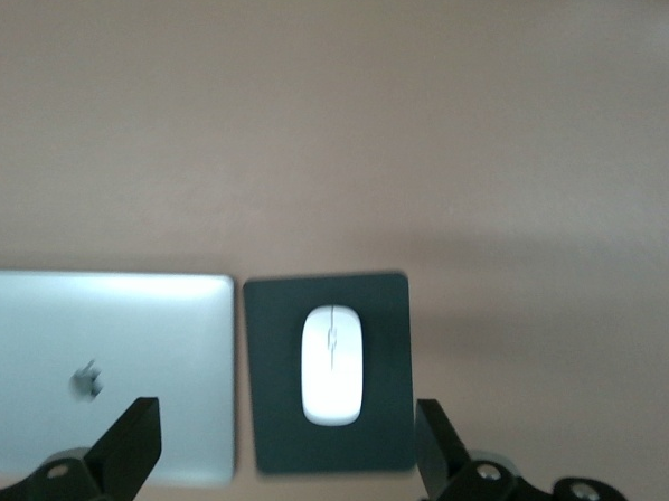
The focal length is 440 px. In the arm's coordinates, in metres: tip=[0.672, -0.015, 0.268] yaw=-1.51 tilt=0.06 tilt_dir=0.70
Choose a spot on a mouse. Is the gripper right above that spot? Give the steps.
Mouse: pixel (331, 337)
Going straight down, the gripper lands at: (314, 311)
Error right in the picture ≈ 0.016 m
Error up in the picture ≈ -0.025 m
Picture right, in the arm's axes = (cos(yaw), sin(yaw)) = (cos(-1.51), sin(-1.51)) = (0.061, -0.998)
Picture up, in the arm's axes = (-sin(yaw), cos(yaw)) = (0.998, 0.061)
Move = error right × picture right + error up × picture up = 0.016 × (0.061, -0.998) + (-0.025) × (0.998, 0.061) = (-0.024, -0.017) m
Target = tip + move = (0.672, -0.015) + (-0.024, -0.017) = (0.648, -0.032) m
Distance to move = √((-0.024)² + (-0.017)²) = 0.029 m
Lined up (within 0.02 m)? 0.029 ≥ 0.02, so no
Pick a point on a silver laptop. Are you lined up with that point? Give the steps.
Silver laptop: pixel (58, 348)
Going straight down, the gripper lands at: (314, 311)
Error right in the picture ≈ -0.260 m
Error up in the picture ≈ -0.033 m
Picture right, in the arm's axes = (cos(yaw), sin(yaw)) = (cos(-1.51), sin(-1.51)) = (0.061, -0.998)
Picture up, in the arm's axes = (-sin(yaw), cos(yaw)) = (0.998, 0.061)
Move = error right × picture right + error up × picture up = -0.260 × (0.061, -0.998) + (-0.033) × (0.998, 0.061) = (-0.049, 0.257) m
Target = tip + move = (0.672, -0.015) + (-0.049, 0.257) = (0.623, 0.242) m
Distance to move = √((-0.049)² + 0.257²) = 0.262 m
Lined up (within 0.02 m)? 0.262 ≥ 0.02, so no
